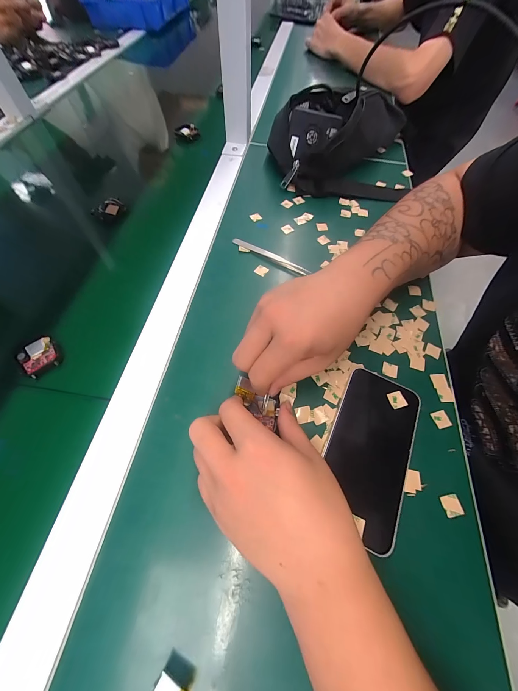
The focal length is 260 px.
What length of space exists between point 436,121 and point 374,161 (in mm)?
489

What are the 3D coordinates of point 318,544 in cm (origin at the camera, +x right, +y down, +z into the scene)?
(3.4, 11.3, 14.6)

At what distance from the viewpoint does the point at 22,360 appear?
10.28 inches

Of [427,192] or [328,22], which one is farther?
[328,22]

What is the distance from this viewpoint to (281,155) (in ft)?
1.42

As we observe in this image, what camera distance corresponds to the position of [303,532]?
0.15 meters

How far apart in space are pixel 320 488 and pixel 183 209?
801 millimetres

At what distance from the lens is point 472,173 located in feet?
0.90

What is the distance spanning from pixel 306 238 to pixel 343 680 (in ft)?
1.32

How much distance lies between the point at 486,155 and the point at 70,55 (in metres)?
1.04

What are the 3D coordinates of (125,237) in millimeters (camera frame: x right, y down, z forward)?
(-415, -337, 801)

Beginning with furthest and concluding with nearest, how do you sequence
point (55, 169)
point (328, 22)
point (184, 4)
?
point (184, 4), point (328, 22), point (55, 169)

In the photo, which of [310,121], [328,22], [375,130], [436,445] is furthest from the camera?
[328,22]

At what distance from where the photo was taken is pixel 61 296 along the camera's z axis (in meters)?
0.96

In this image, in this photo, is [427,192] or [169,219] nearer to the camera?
[427,192]

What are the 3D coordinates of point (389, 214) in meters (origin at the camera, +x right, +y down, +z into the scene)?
(0.142, -0.143, 0.280)

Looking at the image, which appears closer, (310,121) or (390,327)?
(390,327)

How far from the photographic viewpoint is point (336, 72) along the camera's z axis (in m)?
0.71

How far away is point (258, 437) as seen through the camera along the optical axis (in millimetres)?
173

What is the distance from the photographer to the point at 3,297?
863 mm

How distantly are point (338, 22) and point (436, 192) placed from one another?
2.983ft

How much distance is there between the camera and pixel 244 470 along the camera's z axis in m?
0.16

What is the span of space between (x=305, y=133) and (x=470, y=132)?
859mm
